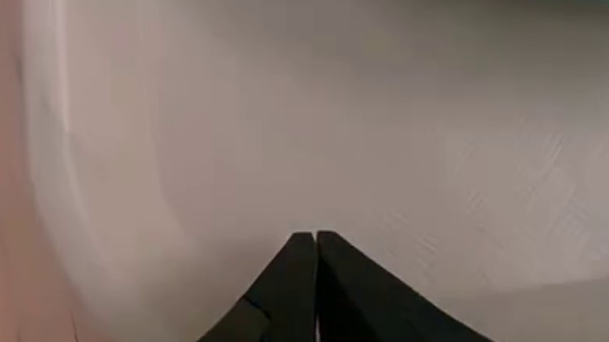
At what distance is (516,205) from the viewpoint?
12.0cm

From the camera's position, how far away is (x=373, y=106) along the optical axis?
124mm

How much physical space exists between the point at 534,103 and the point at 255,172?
68 millimetres

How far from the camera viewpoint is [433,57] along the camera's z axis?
0.414 feet

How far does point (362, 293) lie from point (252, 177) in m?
0.053

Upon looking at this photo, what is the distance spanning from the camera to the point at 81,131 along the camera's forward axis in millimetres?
120

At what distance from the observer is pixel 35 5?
0.409ft

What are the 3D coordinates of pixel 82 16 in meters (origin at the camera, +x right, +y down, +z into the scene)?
(-0.057, -0.039, 0.126)

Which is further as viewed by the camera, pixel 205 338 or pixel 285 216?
pixel 285 216

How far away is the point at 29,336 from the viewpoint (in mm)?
115

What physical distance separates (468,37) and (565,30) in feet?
0.077

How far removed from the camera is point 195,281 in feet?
0.384

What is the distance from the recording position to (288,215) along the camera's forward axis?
0.395ft

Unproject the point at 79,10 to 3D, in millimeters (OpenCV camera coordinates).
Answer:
(-58, -41, 126)

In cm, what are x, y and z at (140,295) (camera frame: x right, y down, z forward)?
(-3.7, 2.8, 11.4)

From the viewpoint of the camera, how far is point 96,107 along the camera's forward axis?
0.400 feet

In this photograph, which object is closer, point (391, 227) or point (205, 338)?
point (205, 338)

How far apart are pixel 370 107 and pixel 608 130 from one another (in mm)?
55

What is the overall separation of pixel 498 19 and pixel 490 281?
0.063 meters
